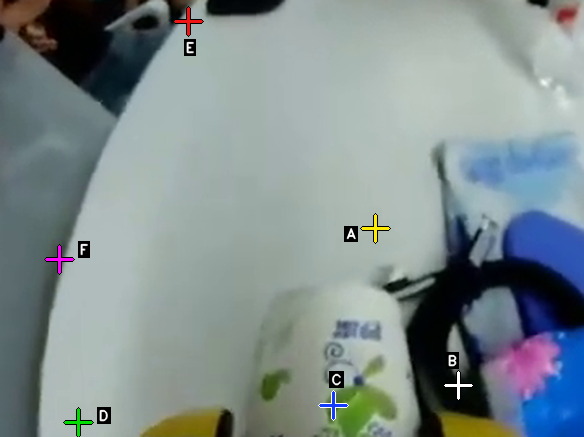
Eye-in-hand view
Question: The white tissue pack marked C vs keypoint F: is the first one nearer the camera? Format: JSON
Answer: {"estimate": true}

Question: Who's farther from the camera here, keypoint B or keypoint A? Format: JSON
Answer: {"estimate": "keypoint A"}

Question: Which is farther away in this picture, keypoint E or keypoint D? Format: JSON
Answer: {"estimate": "keypoint E"}

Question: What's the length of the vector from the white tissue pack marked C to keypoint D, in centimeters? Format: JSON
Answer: {"estimate_cm": 16.5}

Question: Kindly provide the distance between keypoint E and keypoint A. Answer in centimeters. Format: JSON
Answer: {"estimate_cm": 34.2}

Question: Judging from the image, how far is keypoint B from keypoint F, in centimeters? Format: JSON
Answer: {"estimate_cm": 28.0}

